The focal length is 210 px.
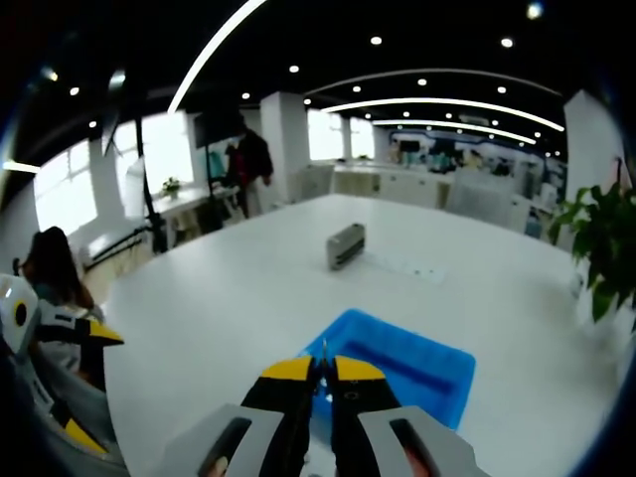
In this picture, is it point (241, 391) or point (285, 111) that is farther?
point (285, 111)

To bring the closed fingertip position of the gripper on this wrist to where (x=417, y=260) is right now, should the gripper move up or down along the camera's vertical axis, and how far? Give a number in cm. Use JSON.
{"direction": "up", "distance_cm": 4.5}

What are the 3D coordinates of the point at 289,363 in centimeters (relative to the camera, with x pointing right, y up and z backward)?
(-1.5, -5.3, -9.2)

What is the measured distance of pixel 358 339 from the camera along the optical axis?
25.4cm

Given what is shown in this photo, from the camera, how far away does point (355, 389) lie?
69mm

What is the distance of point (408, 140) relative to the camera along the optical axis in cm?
416.1

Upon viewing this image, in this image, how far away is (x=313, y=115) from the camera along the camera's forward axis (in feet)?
14.178

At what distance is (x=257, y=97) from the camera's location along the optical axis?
10.374ft

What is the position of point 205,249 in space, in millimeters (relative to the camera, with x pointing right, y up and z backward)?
(-358, 11, -584)

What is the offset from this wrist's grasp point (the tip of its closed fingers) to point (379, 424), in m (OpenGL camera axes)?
(0.013, 0.011, 0.080)

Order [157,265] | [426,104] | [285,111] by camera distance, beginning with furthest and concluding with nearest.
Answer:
1. [426,104]
2. [285,111]
3. [157,265]

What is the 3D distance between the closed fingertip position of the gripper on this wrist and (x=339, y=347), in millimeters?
139

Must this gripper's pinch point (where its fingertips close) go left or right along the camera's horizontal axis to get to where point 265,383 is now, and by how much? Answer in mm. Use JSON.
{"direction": "left", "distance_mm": 26}

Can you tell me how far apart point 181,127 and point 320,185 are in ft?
10.671

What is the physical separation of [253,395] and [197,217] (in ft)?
8.769

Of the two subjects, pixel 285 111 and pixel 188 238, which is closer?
pixel 188 238

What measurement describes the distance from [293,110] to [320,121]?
1546 mm

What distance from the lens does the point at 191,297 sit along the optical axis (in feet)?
1.216

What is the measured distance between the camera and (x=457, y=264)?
1.379ft

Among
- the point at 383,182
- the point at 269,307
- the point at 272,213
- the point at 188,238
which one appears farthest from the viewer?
the point at 383,182

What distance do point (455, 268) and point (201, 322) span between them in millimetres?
529

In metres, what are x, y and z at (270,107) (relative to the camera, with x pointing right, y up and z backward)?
(-0.912, 2.669, -3.103)

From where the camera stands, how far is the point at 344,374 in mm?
82

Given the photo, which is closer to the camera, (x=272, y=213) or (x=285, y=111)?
(x=272, y=213)

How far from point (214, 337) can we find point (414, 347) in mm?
283

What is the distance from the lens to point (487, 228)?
625mm

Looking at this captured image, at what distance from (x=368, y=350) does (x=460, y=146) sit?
5.529m
